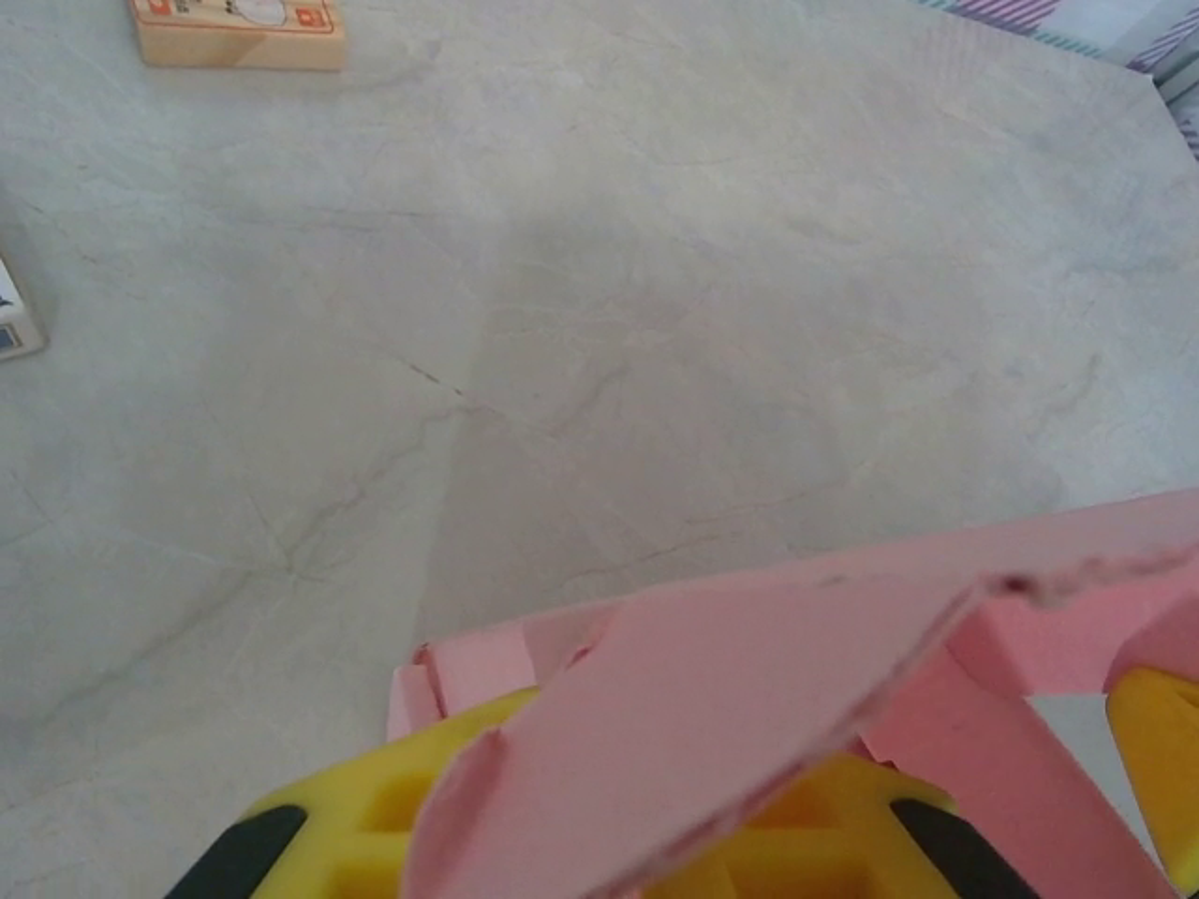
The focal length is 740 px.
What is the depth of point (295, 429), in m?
0.198
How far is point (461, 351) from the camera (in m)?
0.227
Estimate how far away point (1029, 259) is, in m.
0.387
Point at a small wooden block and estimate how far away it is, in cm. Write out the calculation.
Location: (180, 32)
Edges: (139, 35), (345, 35)
Apparent span = 345 − 139 = 206 px
True span ≈ 5.9 cm
Distance from the camera = focal length × true span / apparent span = 740 × 5.9 / 206 = 21.2 cm
